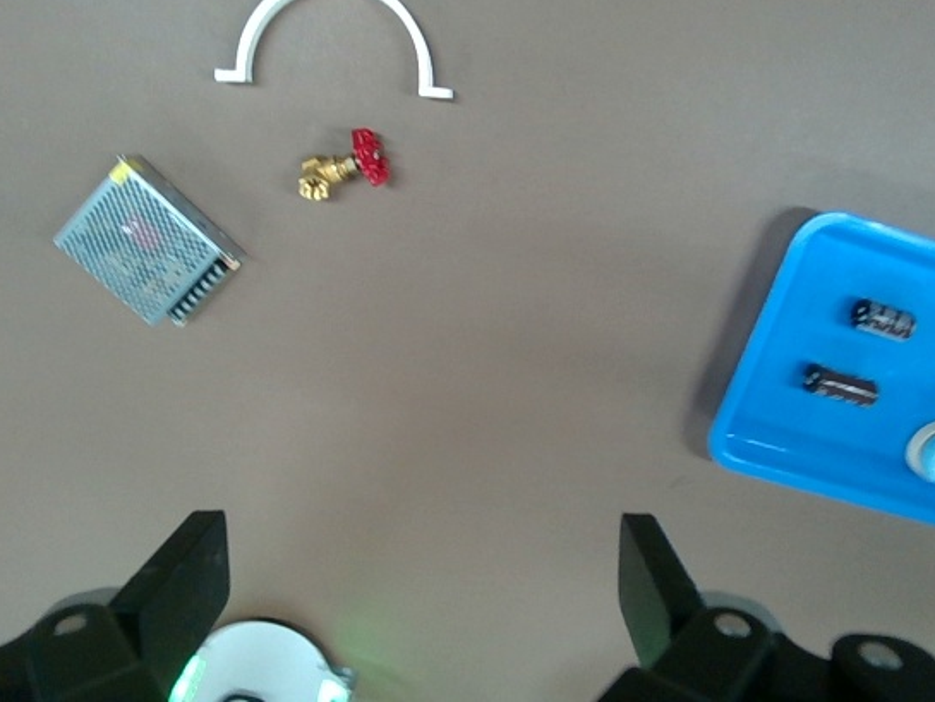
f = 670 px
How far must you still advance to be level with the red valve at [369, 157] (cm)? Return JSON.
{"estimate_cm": 40.6}
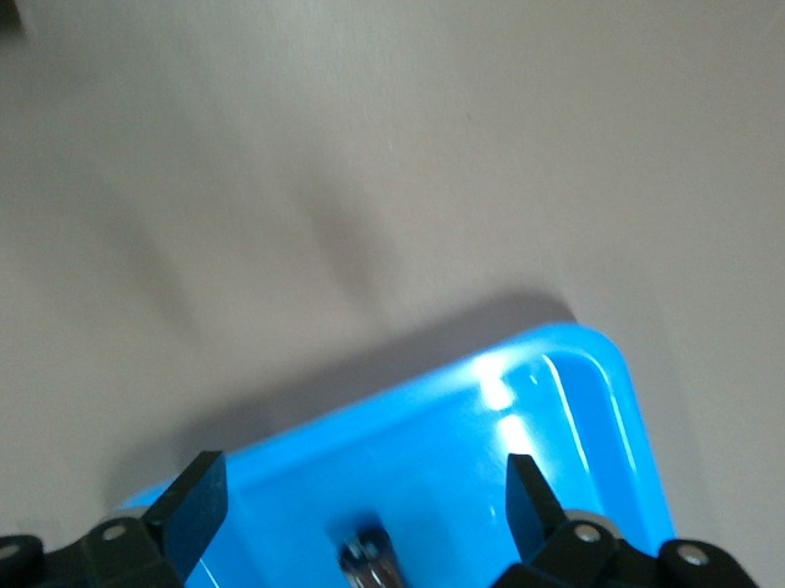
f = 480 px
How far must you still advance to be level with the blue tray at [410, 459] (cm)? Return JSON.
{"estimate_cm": 8.9}
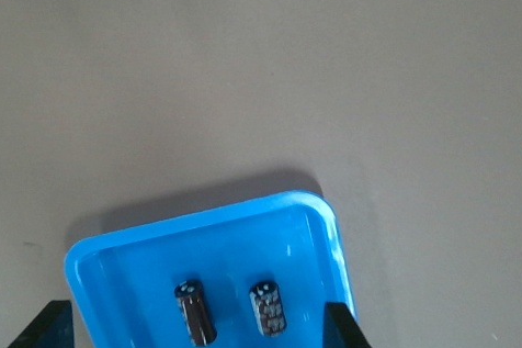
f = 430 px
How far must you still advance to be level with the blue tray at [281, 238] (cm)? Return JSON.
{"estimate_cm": 25.6}
